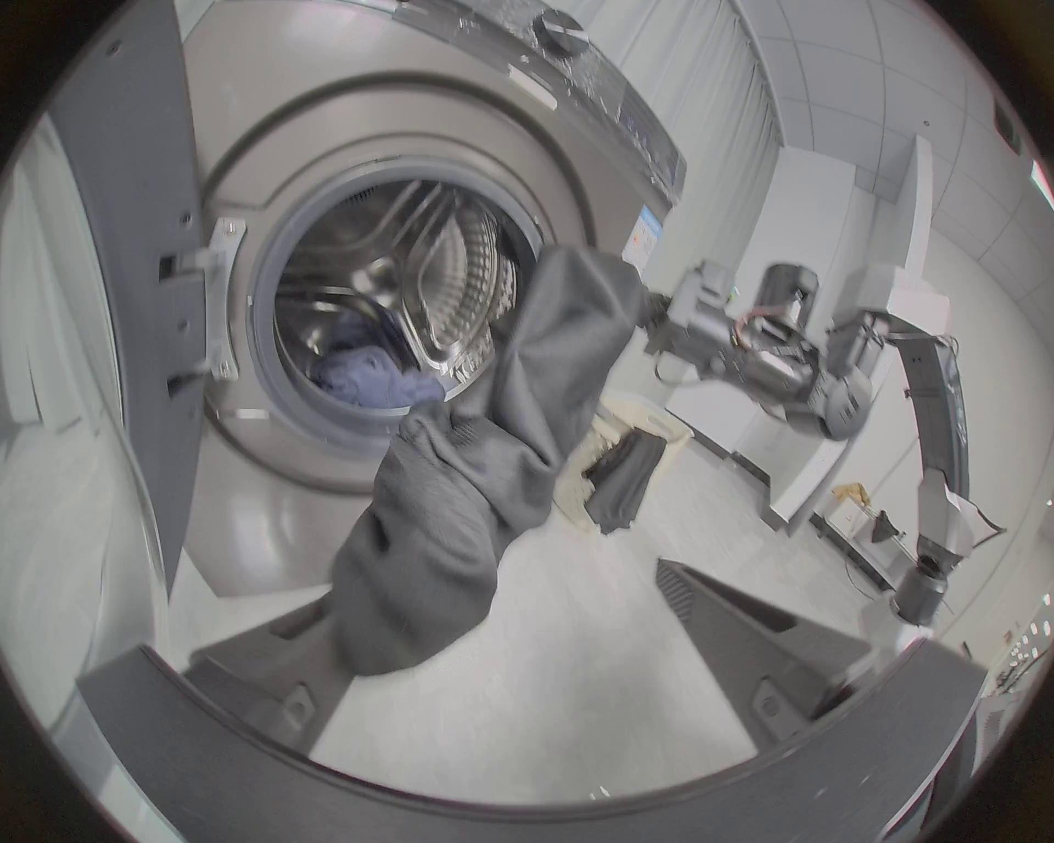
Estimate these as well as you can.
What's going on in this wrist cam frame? A dark grey cloth is held up in front of an open front-load washing machine, with another robot arm at its upper end and the camera's own gripper jaws at the bottom.
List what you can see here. A washing machine with its door open, blue and dark grey fabric, a pale bin, a robot arm, gripper jaws, white curtains and white furniture.
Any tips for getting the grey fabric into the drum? Bunch it up and keep loose ends clear of the door rim.
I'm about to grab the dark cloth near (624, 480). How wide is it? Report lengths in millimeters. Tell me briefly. The width of the dark cloth near (624, 480) is 148 millimeters.
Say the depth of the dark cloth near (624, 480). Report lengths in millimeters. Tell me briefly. The camera is separated from the dark cloth near (624, 480) by 629 millimeters.
